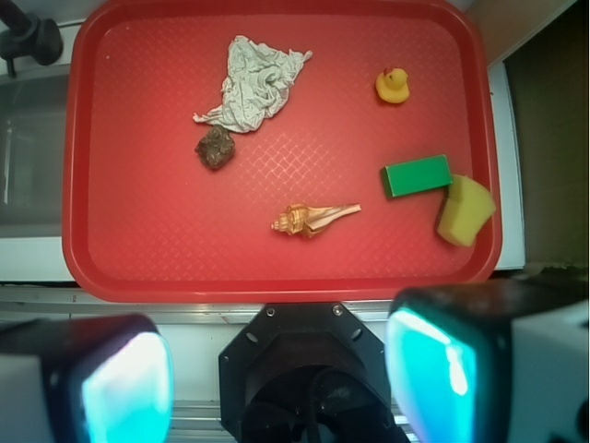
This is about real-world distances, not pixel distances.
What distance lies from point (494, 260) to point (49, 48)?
47.5cm

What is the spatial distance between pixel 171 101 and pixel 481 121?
30.2cm

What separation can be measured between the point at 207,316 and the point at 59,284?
0.15 m

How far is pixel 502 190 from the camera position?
29.7 centimetres

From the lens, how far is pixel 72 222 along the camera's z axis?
262mm

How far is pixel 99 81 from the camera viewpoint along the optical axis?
0.28m

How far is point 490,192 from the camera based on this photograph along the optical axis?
27.8cm

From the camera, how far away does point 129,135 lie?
280 mm

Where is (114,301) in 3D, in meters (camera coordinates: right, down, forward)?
(-0.146, 0.066, 0.262)

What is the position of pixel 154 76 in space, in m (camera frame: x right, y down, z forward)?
(-0.121, -0.144, 0.284)

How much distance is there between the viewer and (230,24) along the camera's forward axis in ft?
0.95

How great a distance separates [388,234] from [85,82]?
1.058 feet

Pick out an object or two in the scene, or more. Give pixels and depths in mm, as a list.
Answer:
- yellow rubber duck [394,86]: 276 mm
- white paper [253,82]: 282 mm
- dark brown rock [215,148]: 274 mm
- green block [418,175]: 279 mm
- yellow sponge [464,210]: 269 mm
- tan shell [313,218]: 270 mm

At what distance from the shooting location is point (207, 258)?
0.910ft

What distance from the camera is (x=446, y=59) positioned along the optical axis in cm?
30.0
